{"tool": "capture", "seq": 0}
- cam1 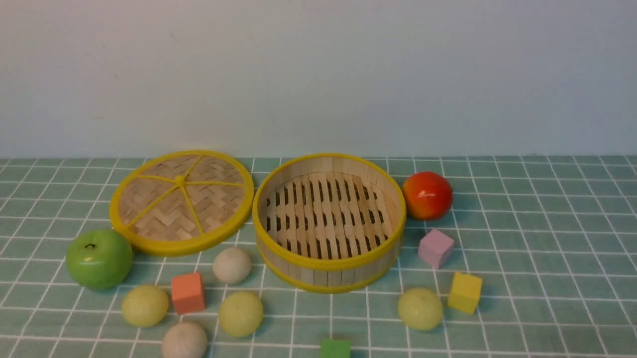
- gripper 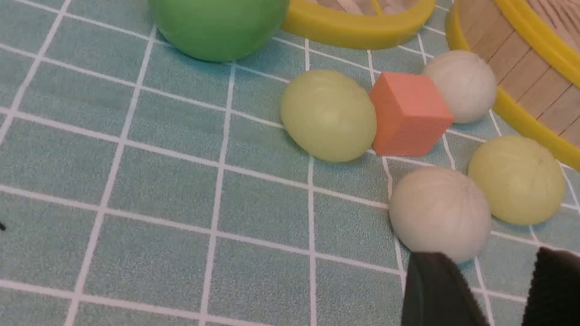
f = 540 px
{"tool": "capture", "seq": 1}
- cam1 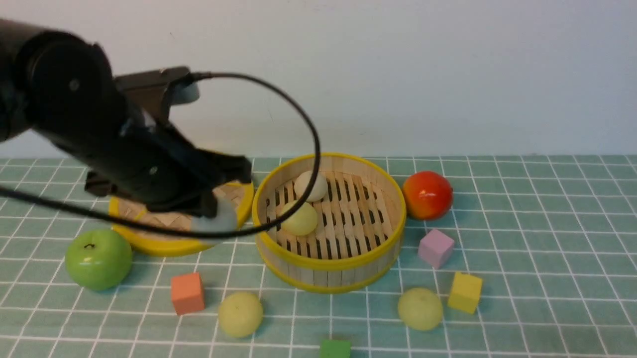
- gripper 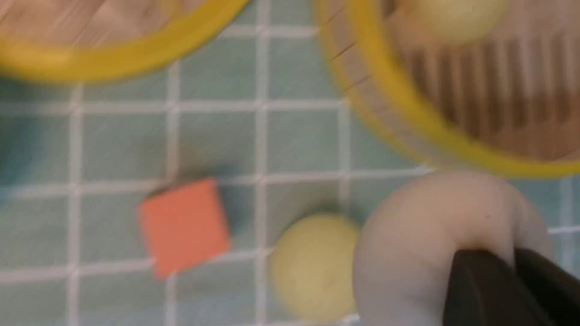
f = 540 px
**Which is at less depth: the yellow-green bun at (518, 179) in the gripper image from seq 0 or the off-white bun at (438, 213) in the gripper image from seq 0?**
The off-white bun, I think.

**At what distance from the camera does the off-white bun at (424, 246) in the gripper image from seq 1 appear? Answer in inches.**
The depth is 4.4 inches.

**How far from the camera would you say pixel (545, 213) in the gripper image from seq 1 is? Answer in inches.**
Maybe 13.6 inches.

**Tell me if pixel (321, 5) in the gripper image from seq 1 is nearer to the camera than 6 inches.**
no

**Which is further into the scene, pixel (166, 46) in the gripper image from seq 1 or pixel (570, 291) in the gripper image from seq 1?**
Pixel (166, 46) in the gripper image from seq 1 is the farther one.

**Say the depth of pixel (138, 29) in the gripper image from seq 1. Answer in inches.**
It's about 10.3 inches away.

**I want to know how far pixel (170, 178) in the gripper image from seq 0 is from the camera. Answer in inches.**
10.0 inches from the camera.

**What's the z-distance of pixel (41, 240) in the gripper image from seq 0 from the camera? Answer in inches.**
The camera is 8.4 inches from pixel (41, 240) in the gripper image from seq 0.

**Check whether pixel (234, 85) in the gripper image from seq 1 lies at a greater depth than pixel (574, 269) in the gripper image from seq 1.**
no

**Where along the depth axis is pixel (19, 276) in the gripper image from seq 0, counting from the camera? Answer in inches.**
7.9 inches, roughly.

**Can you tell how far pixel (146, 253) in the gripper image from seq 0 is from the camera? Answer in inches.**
It's roughly 8.9 inches from the lens.

